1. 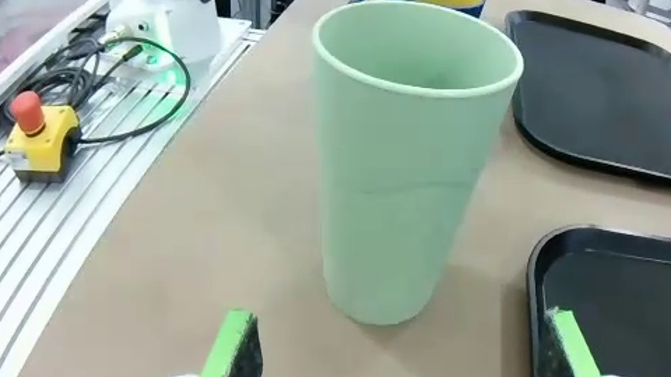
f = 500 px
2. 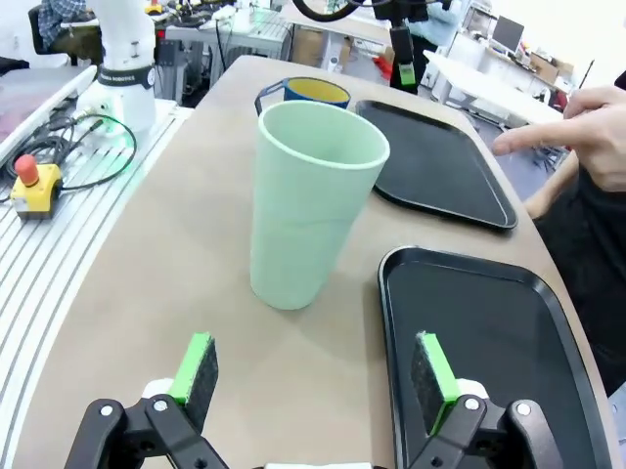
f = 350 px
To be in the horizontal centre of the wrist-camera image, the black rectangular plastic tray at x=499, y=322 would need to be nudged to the left.
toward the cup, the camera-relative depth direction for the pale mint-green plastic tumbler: farther
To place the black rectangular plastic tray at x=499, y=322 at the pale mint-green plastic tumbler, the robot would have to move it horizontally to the left in the image.
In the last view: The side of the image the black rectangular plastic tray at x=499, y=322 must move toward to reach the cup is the left.
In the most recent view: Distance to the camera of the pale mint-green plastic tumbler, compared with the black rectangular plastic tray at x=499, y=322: closer.
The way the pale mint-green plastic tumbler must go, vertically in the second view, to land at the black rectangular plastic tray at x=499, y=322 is down.
